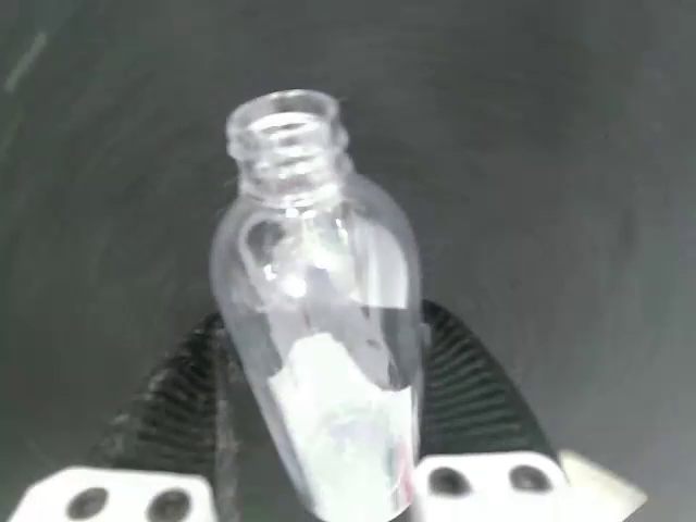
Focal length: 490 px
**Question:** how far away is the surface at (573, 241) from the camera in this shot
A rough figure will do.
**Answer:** Approximately 166mm.

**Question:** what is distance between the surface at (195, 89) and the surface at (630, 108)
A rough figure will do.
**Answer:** Just about 127mm.

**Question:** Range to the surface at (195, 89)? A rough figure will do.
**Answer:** I'd say 112mm.

